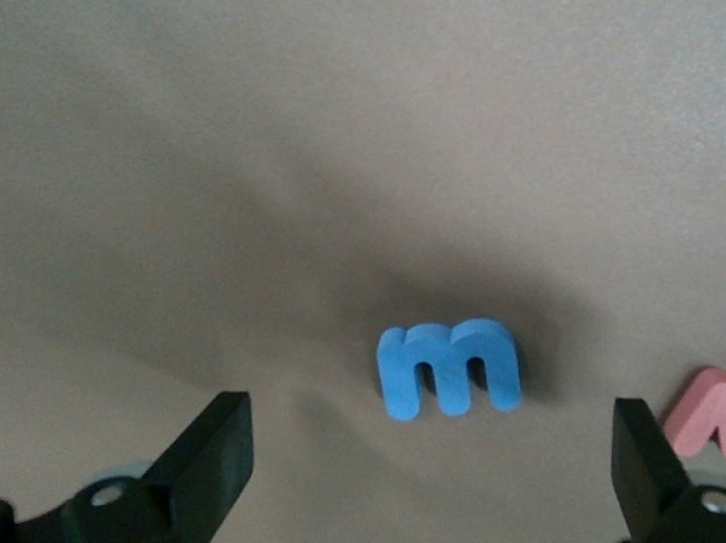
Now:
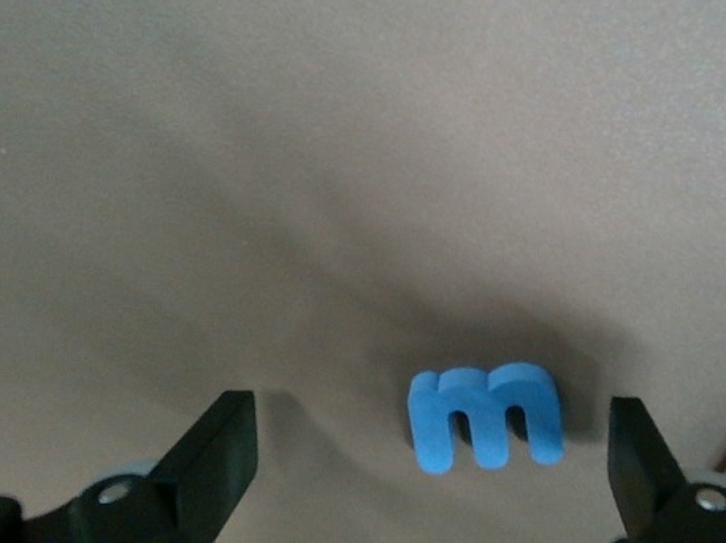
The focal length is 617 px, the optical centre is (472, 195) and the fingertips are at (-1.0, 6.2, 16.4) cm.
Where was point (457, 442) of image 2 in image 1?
[422, 391]
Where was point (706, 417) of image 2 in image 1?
[652, 367]
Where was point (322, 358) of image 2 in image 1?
[296, 316]
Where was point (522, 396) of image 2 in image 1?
[482, 349]
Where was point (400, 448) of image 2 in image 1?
[370, 398]
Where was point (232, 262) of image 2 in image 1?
[212, 226]
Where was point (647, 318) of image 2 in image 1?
[597, 277]
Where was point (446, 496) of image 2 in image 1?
[413, 442]
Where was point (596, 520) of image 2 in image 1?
[553, 463]
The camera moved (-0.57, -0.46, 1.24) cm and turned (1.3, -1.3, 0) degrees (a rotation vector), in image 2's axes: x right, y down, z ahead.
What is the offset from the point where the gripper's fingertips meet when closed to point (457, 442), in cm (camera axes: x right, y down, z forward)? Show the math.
Same point in image 1: (422, 391)
Lens distortion: small
Corrected for the turn = (422, 391) rotated by (-1.3, 1.3, 0) degrees = (436, 406)
Disparity in y = 406 - 442 = -36 px
Pixels from centre = 406 - 195 = 211 px
Depth = (focal length × move down - pixels from centre × move ahead) / disparity = (617 × (-0.46) - 211 × 1.24) / (-36) = (-283.82 - 261.64) / (-36) = -545.46 / (-36) = 15.2 cm
Right of the camera = (x - centre x) × depth / focal length = (457 - 472) × 15.2 / 617 = -0.4 cm
Down from the camera = (y - centre y) × depth / focal length = (442 - 195) × 15.2 / 617 = 6.1 cm
Offset = (right, down, depth) - fingertips = (-0.4, 6.1, 15.2) - (-1.0, 6.2, 16.4) = (0.6, -0.1, -1.2) cm
Between the fingers? yes
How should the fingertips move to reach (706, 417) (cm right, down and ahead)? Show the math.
Same point in image 1: (652, 367)
Lens distortion: small
Corrected for the turn = (652, 367) rotated by (-1.3, 1.3, 0) degrees = (669, 383)
Disparity in x = 669 - 706 = -37 px
Pixels from centre = 669 - 472 = 197 px
Depth = (focal length × move right - pixels from centre × move ahead) / disparity = (617 × (-0.57) - 197 × 1.24) / (-37) = (-351.69 - 244.28) / (-37) = -595.97 / (-37) = 16.1 cm
Right of the camera = (x - centre x) × depth / focal length = (706 - 472) × 16.1 / 617 = 6.1 cm
Down from the camera = (y - centre y) × depth / focal length = (417 - 195) × 16.1 / 617 = 5.8 cm
Offset = (right, down, depth) - fingertips = (6.1, 5.8, 16.1) - (-1.0, 6.2, 16.4) = (7.1, -0.4, -0.3) cm
Between the fingers? no
